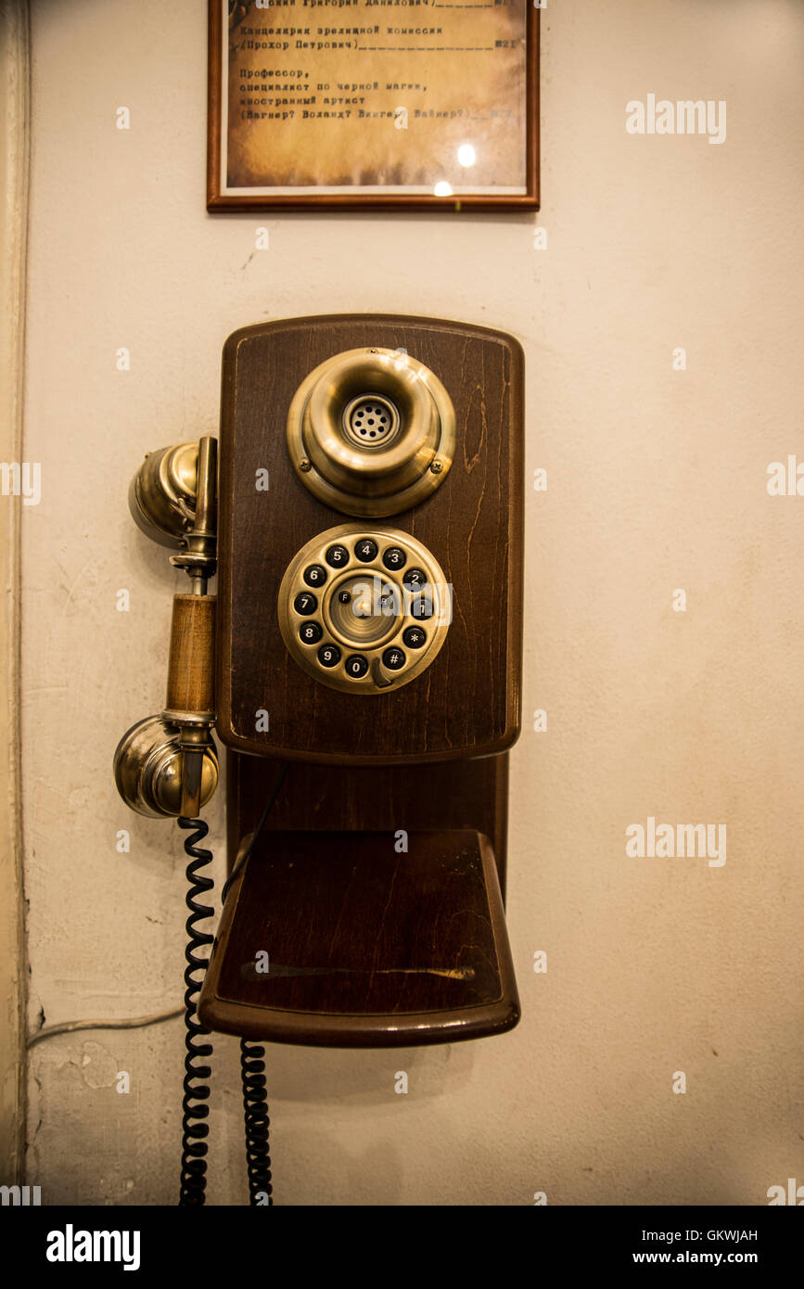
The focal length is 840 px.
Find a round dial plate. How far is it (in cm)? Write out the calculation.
Pixel: (364, 608)
Endpoints: (280, 630), (450, 589)
Apparent size = √((450 − 280)² + (630 − 589)²) = 175 px
Actual size ≈ 8.8 cm
Depth = focal length × actual size ÷ apparent size = 840 × 8.8 ÷ 175 = 42.2 cm
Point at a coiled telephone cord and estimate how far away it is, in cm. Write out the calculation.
Pixel: (194, 1030)
Endpoints: (194, 1204), (197, 822)
Apparent size = √((197 − 194)² + (1204 − 822)²) = 382 px
Actual size ≈ 22.9 cm
Depth = focal length × actual size ÷ apparent size = 840 × 22.9 ÷ 382 = 50.4 cm
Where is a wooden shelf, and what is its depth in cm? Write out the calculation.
Pixel: (363, 941)
Endpoints: (212, 951), (504, 934)
Apparent size = √((504 − 212)² + (951 − 934)²) = 292 px
Actual size ≈ 14.9 cm
Depth = focal length × actual size ÷ apparent size = 840 × 14.9 ÷ 292 = 42.9 cm
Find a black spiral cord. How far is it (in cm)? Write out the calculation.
Pixel: (205, 1051)
Endpoints: (201, 819), (205, 1198)
Apparent size = √((205 − 201)² + (1198 − 819)²) = 379 px
Actual size ≈ 22.9 cm
Depth = focal length × actual size ÷ apparent size = 840 × 22.9 ÷ 379 = 50.8 cm
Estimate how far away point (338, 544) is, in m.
0.427
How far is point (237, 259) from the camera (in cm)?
54.5
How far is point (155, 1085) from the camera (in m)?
0.563
